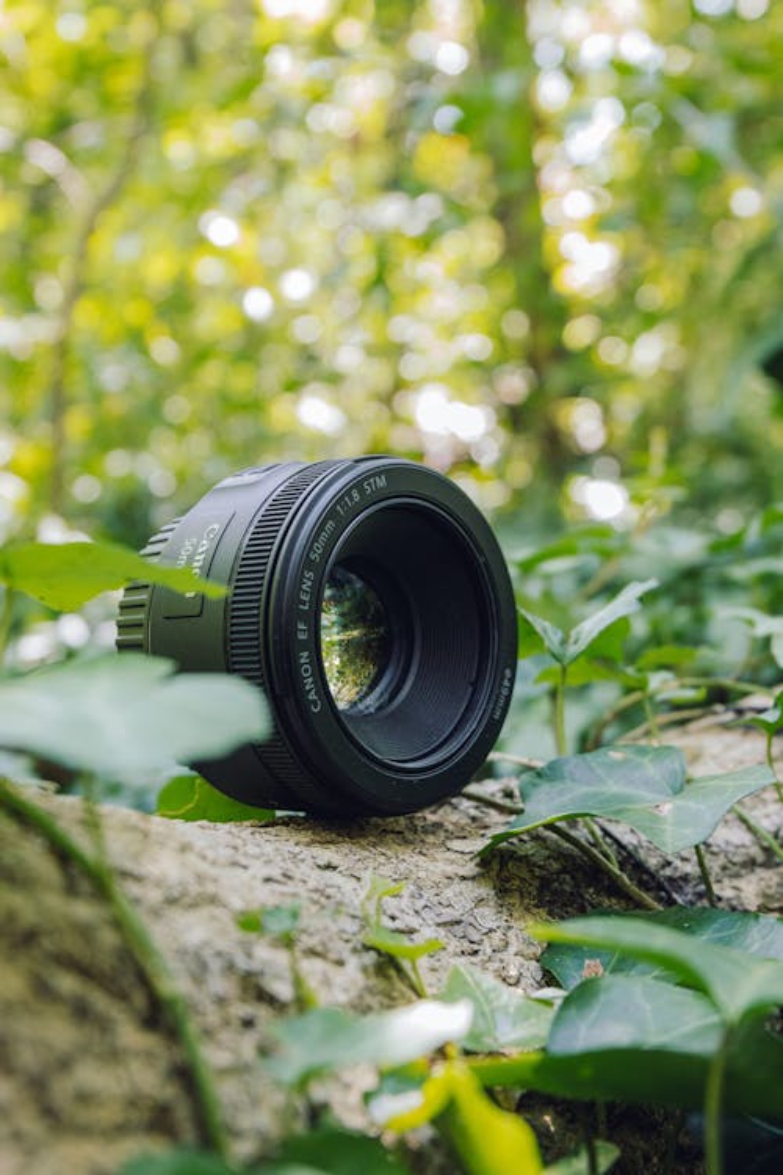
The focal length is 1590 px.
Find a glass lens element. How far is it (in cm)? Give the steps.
Pixel: (353, 638)
Endpoints: (348, 571), (356, 704)
Apparent span = √((356 − 348)² + (704 − 571)²) = 133 px
Physical span ≈ 2.7 cm
Distance from the camera = focal length × physical span ÷ apparent span = 1590 × 2.7 ÷ 133 = 32.3 cm
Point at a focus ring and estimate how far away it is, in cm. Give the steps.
Pixel: (252, 624)
Endpoints: (268, 502), (277, 784)
Apparent span = √((277 − 268)² + (784 − 502)²) = 282 px
Physical span ≈ 5.1 cm
Distance from the camera = focal length × physical span ÷ apparent span = 1590 × 5.1 ÷ 282 = 28.8 cm
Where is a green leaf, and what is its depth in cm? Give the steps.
Pixel: (633, 795)
Endpoints: (520, 791), (771, 782)
Apparent span = √((771 − 520)² + (791 − 782)²) = 251 px
Physical span ≈ 4.5 cm
Distance from the camera = focal length × physical span ÷ apparent span = 1590 × 4.5 ÷ 251 = 28.5 cm
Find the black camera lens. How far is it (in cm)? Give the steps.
Pixel: (343, 630)
Endpoints: (202, 498), (481, 762)
Apparent span = √((481 − 202)² + (762 − 498)²) = 384 px
Physical span ≈ 7.3 cm
Distance from the camera = focal length × physical span ÷ apparent span = 1590 × 7.3 ÷ 384 = 30.2 cm
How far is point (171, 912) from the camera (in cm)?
23.2
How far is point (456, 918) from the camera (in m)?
0.28
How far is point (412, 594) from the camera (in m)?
0.33
